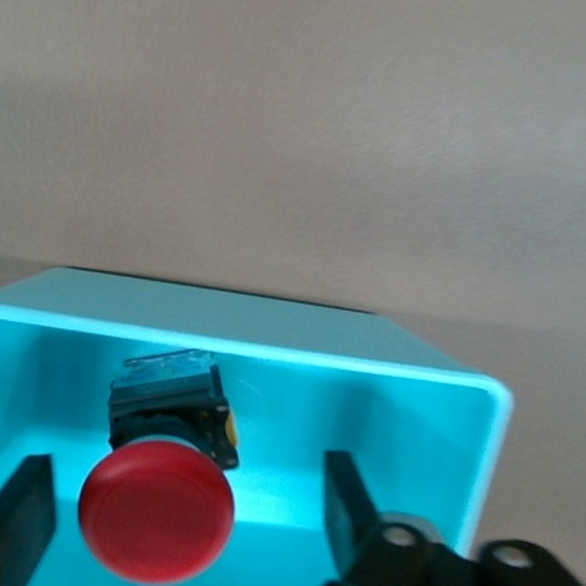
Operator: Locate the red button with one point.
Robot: (155, 510)
